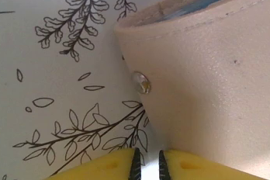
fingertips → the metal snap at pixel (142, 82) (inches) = 1
